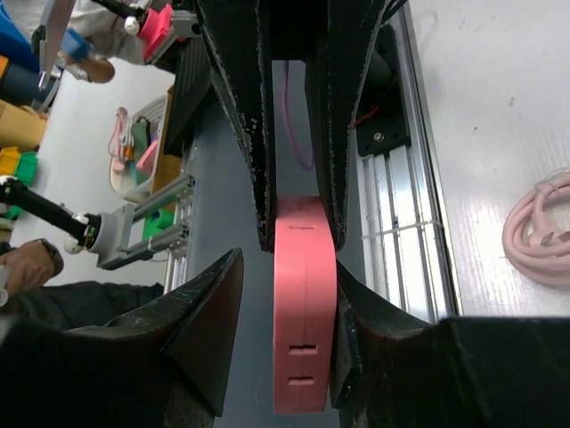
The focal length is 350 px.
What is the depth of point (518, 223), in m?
0.32
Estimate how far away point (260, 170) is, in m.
0.10
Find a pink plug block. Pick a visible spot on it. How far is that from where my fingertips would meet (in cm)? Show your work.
Where the fingertips would meet: pixel (279, 255), depth ≈ 14.9 cm
Pink plug block: pixel (305, 256), depth ≈ 10.0 cm
Ahead = object depth - fingertip depth = 10.0 - 14.9 = -4.9 cm
Right of the fingertips ≈ 0.9 cm
Down from the fingertips ≈ -0.6 cm
Straight-line distance = √(ahead² + right² + down²) = √((-4.9)² + 0.9² + (-0.6)²) = 5.0 cm
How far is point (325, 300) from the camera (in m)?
0.10
